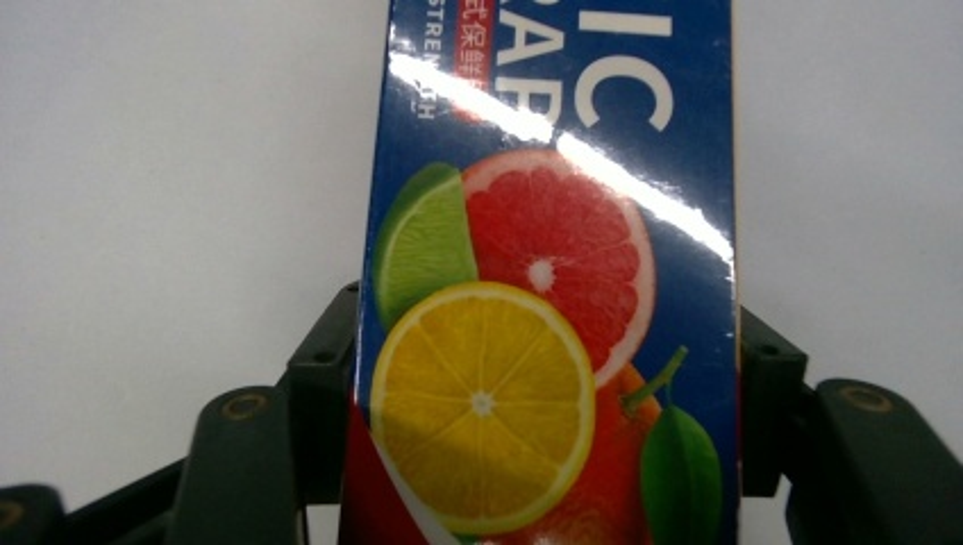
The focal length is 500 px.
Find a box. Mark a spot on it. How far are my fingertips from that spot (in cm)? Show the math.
Where the fingertips would meet: pixel (519, 301), depth ≈ 11.2 cm
Box: pixel (543, 434), depth ≈ 6.6 cm
Forward = object depth - fingertip depth = 6.6 - 11.2 = -4.6 cm
Right of the fingertips ≈ 0.0 cm
Down from the fingertips ≈ 1.5 cm
Total distance = √(forward² + right² + down²) = √((-4.6)² + 0.0² + 1.5²) = 4.8 cm
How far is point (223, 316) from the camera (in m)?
0.118
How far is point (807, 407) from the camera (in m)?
0.070
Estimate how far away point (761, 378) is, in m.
0.071
